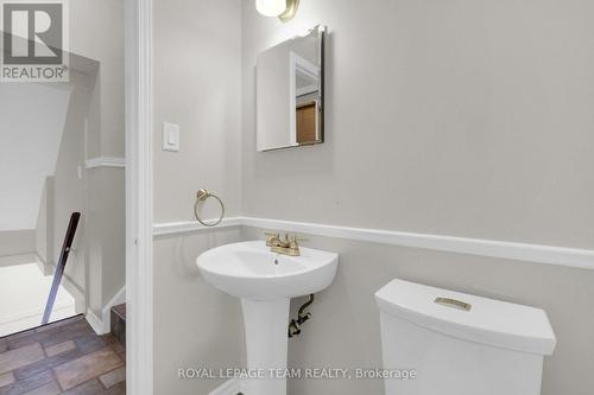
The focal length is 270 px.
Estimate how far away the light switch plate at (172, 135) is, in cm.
116.8
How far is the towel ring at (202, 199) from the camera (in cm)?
128.3
